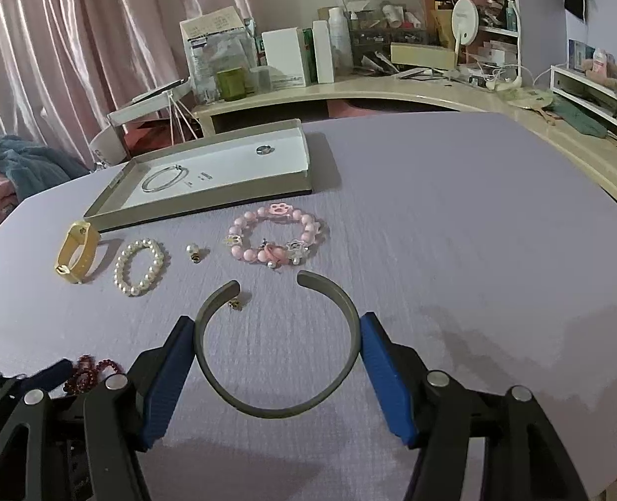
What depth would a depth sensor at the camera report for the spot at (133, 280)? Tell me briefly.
Around 25.8 centimetres.

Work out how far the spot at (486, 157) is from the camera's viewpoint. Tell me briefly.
35.1 centimetres, roughly.

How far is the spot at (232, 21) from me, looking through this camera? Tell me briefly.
Around 76.2 centimetres.

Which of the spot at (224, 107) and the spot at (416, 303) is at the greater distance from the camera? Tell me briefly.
The spot at (224, 107), I'd say.

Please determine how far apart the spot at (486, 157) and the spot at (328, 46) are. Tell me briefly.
Best guess: 63.5 centimetres.

